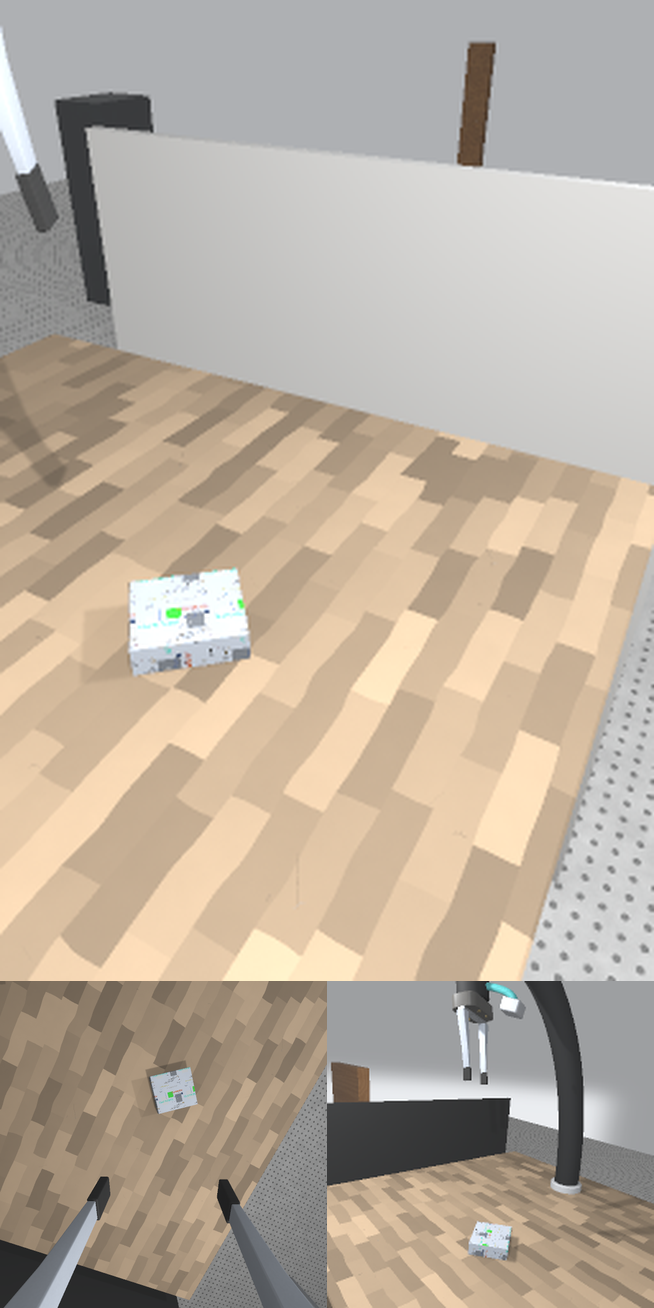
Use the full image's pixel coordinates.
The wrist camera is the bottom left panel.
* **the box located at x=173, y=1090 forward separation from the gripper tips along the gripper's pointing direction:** 0.297 metres.
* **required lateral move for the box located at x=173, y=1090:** Right.
